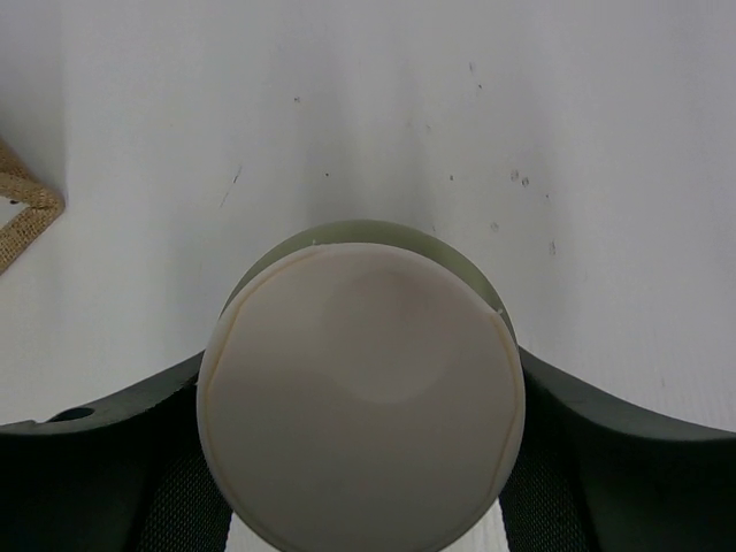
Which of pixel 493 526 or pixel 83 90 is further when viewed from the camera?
pixel 83 90

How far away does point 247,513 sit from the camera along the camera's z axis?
8.1 cm

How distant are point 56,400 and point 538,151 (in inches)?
10.62

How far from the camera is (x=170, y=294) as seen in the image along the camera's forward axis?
22.4cm

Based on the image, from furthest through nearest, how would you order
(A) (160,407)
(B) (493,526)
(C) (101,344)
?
1. (C) (101,344)
2. (B) (493,526)
3. (A) (160,407)

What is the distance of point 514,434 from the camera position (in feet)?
0.274

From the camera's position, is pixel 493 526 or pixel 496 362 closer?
pixel 496 362

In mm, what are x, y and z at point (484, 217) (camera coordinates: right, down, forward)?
(54, -30, 220)

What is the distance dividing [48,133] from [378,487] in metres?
0.262

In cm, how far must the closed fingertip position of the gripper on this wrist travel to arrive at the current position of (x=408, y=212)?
9.0

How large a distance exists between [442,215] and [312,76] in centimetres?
10.0

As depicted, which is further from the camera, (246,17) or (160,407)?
(246,17)

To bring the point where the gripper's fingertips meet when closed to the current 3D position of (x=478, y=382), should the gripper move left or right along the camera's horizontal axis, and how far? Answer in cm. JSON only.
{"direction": "right", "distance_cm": 2.0}

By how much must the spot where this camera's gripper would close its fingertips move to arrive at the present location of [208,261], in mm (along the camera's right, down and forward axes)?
(-81, -26, 75)

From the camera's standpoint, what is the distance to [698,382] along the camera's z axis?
205mm

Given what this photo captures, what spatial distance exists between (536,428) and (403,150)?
16.4cm

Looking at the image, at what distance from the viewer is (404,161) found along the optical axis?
22.5 centimetres

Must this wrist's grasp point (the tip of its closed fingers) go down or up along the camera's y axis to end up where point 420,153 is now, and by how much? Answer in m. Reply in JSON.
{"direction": "up", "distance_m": 0.080}

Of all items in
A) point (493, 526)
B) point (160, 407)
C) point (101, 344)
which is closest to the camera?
point (160, 407)

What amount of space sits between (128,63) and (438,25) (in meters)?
0.168

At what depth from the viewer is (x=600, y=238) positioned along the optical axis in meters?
0.215

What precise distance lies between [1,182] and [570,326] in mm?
270

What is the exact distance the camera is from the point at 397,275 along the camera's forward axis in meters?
0.081

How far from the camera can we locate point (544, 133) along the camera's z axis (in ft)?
0.731

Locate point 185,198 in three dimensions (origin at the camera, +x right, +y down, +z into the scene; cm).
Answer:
(-9.6, -4.1, 23.0)

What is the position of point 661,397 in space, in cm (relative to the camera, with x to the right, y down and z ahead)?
(13.3, 5.5, 20.6)

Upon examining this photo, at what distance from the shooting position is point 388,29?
234 millimetres
